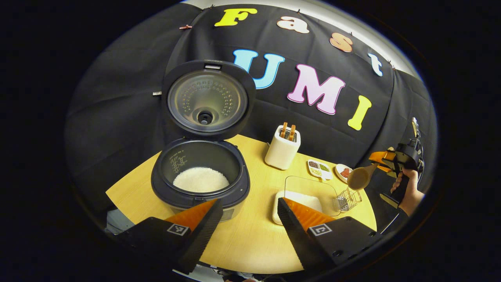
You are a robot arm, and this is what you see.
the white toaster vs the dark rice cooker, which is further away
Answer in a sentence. Ranking the white toaster and the dark rice cooker by depth, the farther comes out as the white toaster.
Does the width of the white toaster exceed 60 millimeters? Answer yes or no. yes
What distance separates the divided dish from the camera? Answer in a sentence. The distance between the camera and the divided dish comes out to 646 millimeters.
